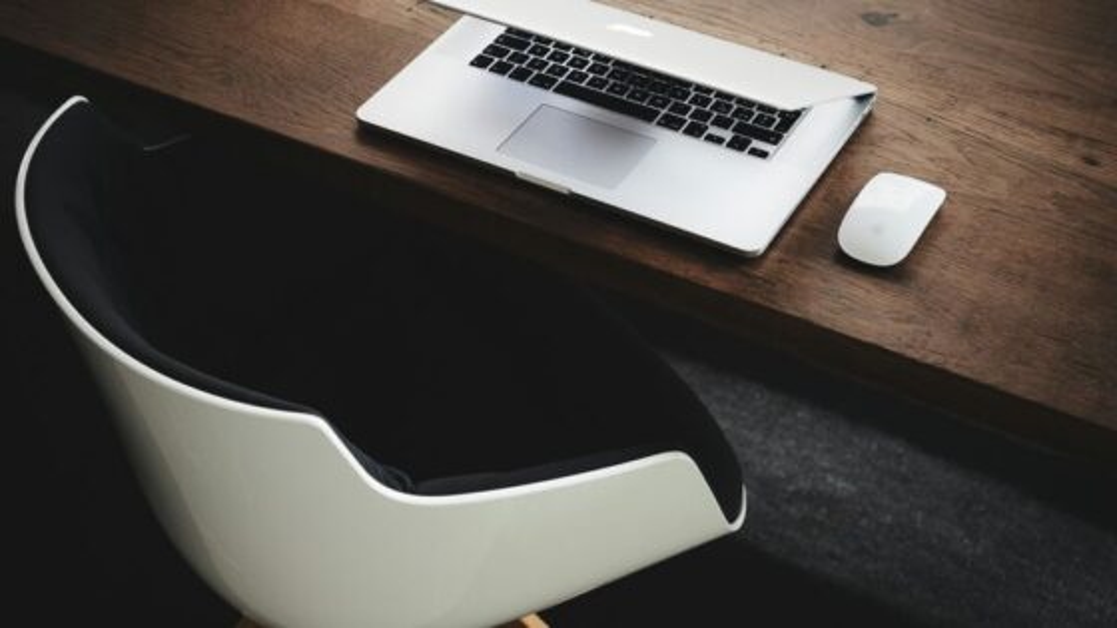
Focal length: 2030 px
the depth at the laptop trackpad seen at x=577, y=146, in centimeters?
Around 166.2 centimeters.

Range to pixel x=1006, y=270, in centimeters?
Around 158.4 centimeters.

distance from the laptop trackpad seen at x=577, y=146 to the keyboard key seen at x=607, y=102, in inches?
Around 2.5 inches.

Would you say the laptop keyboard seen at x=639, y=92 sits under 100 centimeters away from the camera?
No.

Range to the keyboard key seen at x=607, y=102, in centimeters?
Around 170.5 centimeters.

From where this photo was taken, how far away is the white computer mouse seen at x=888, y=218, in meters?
Around 1.574 meters.

